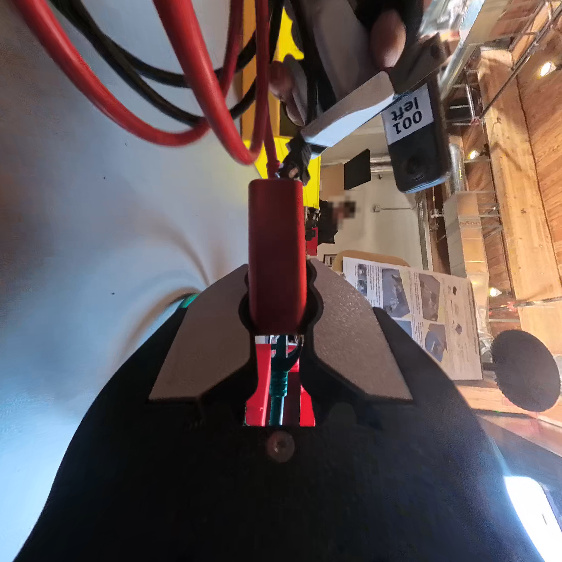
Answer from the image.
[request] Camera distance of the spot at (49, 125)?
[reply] The camera is 8.7 cm from the spot at (49, 125).
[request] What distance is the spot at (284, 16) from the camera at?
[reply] Roughly 31.4 cm from the viewpoint.
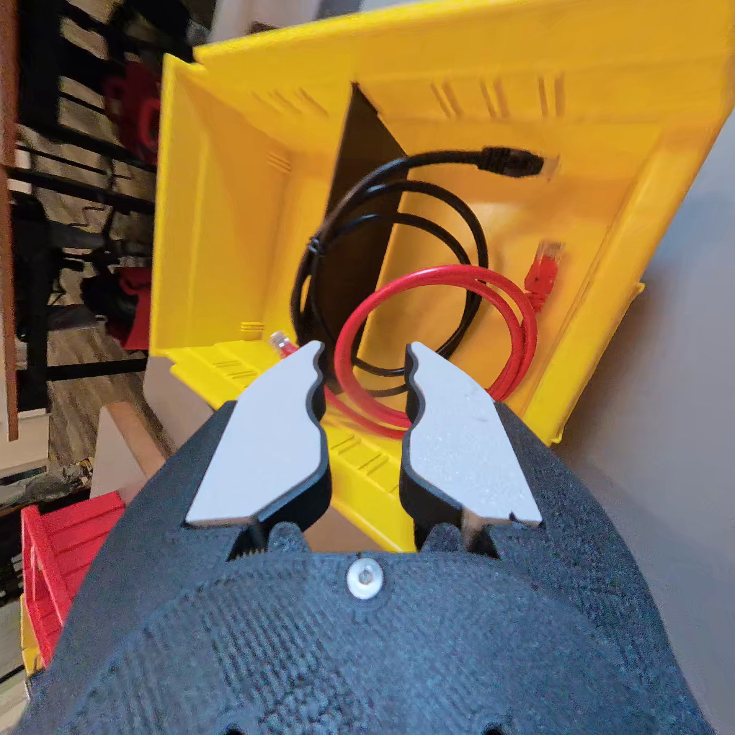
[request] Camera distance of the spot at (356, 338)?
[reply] The camera is 24.5 cm from the spot at (356, 338).
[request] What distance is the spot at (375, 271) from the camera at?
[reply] Roughly 23.5 cm from the viewpoint.
